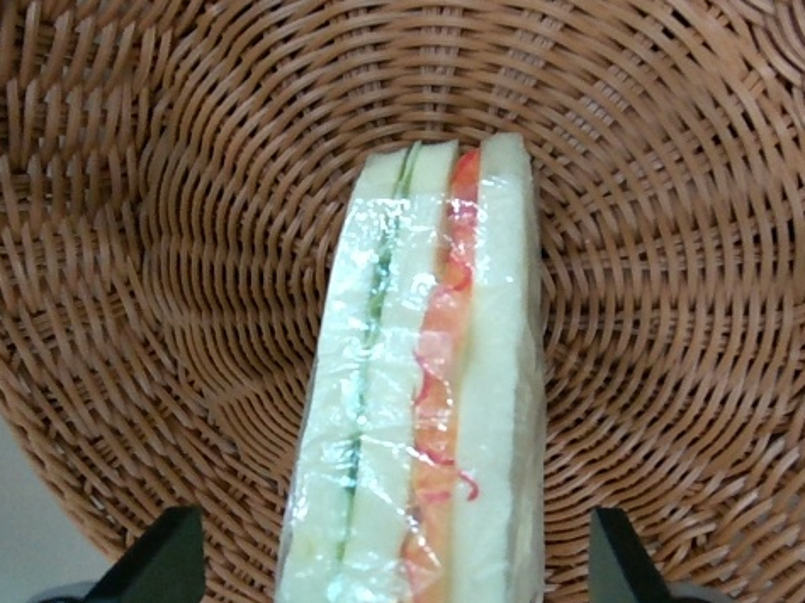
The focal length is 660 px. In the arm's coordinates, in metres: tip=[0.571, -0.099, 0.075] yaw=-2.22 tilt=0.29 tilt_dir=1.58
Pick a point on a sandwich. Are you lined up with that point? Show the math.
Sandwich: at (423, 449)
Spot straight below the gripper: (402, 517)
Gap right in the image ≈ 0.010 m
Gap up in the image ≈ 0.029 m
Image right, in the arm's axes = (cos(yaw), sin(yaw)) = (cos(-2.22), sin(-2.22)) = (-0.605, -0.797)
Image up, in the arm's axes = (-sin(yaw), cos(yaw)) = (0.797, -0.605)
Move = gap right × image right + gap up × image up = 0.010 × (-0.605, -0.797) + 0.029 × (0.797, -0.605) = (0.017, -0.026) m
New position = tip + move = (0.571, -0.099) + (0.017, -0.026) = (0.588, -0.125) m
Length of the move = √(0.017² + (-0.026)²) = 0.031 m
Lined up (within 0.02 m)? 0.031 ≥ 0.02, so no
